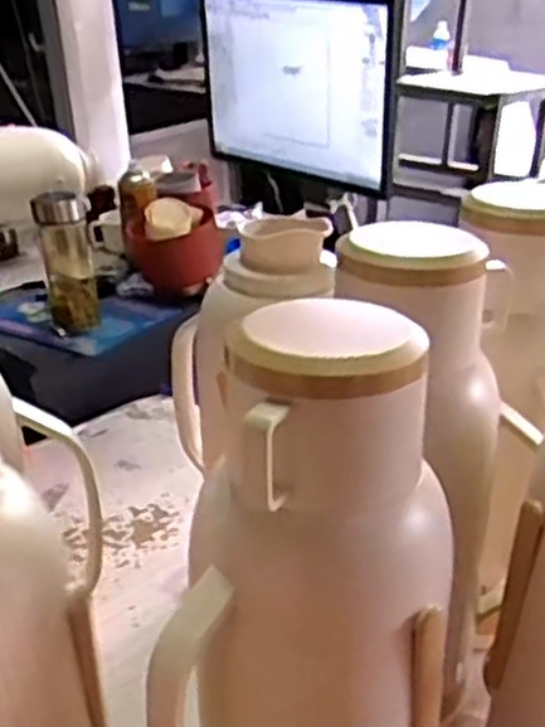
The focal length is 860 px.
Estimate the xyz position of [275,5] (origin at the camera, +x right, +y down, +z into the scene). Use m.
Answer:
(0.010, -0.559, 1.561)

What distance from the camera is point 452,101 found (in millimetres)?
2786

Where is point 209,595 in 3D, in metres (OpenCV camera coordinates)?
(-0.033, 0.121, 0.435)

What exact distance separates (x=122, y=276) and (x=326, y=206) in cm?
40.5

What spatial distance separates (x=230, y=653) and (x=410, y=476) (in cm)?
13.7

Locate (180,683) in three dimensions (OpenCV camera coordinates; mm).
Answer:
(-48, 164, 423)

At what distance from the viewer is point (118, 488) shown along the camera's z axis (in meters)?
1.111

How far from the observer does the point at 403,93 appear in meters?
2.702

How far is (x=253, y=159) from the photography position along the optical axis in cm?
171.5

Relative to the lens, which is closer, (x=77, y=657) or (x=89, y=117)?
(x=77, y=657)

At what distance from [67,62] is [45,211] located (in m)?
0.613

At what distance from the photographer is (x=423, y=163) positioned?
9.398 ft

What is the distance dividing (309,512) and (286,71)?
4.197ft

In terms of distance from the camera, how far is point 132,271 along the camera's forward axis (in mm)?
1631

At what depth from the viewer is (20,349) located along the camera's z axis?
1.309m

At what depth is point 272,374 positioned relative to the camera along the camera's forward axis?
16.67 inches

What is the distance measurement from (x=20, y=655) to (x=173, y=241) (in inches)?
43.03

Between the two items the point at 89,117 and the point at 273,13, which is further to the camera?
the point at 89,117

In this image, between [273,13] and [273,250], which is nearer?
[273,250]

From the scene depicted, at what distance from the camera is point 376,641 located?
0.439 m

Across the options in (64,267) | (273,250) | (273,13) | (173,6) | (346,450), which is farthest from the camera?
(173,6)

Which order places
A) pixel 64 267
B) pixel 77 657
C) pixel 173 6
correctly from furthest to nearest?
pixel 173 6, pixel 64 267, pixel 77 657

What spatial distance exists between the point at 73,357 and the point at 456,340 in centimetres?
83.9
